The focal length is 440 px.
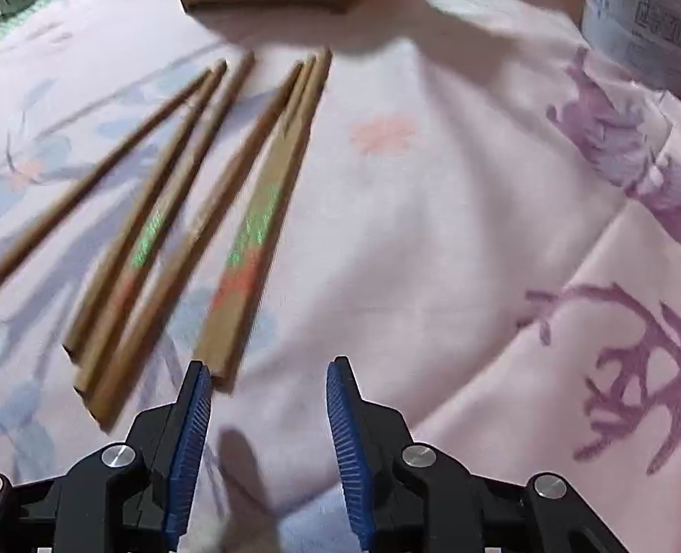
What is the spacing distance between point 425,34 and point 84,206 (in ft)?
0.744

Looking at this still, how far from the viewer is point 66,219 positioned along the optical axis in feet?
0.597

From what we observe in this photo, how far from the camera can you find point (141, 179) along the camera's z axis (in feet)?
0.632

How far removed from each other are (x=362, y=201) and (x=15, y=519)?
157 mm

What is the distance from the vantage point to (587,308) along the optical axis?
14.4cm

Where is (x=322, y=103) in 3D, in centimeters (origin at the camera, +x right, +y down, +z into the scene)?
(-0.7, -8.8, 21.3)

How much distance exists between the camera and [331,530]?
11.1 centimetres

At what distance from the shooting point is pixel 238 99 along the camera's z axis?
222mm

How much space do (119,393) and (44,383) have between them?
0.035 meters

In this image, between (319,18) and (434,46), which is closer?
(434,46)

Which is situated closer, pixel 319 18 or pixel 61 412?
pixel 61 412

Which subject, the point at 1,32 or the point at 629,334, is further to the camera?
the point at 1,32

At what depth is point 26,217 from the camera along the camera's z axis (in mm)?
185

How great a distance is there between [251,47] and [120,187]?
0.439 ft

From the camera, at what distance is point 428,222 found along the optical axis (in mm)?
168

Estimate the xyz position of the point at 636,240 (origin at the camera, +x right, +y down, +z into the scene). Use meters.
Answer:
(0.128, -0.013, 0.158)

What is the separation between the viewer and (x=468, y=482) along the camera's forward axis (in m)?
0.074
